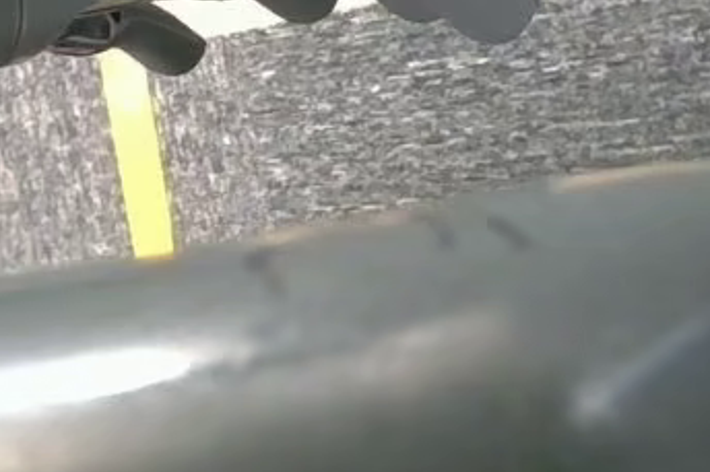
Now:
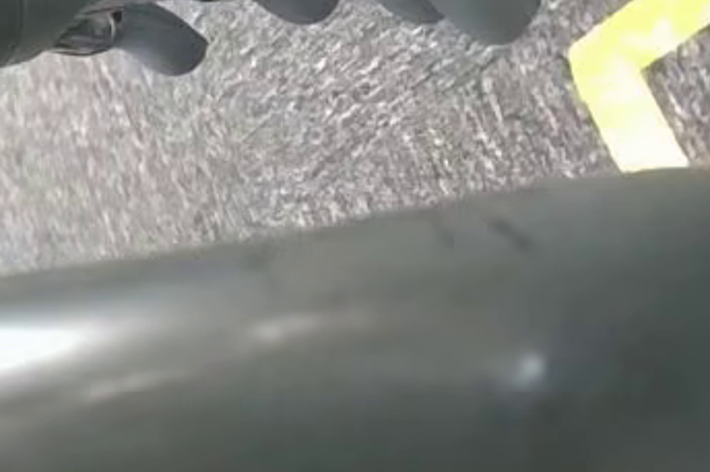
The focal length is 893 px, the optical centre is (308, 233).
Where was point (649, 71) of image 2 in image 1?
out of view
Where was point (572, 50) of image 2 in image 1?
out of view
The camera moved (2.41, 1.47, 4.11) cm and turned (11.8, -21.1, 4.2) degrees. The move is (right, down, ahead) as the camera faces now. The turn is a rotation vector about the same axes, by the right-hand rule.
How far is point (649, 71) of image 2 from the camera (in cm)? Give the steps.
In image 1: out of view, so can't triangulate
Depth ~ 63.8 cm
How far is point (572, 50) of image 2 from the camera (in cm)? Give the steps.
In image 1: out of view, so can't triangulate
Depth ~ 67.8 cm
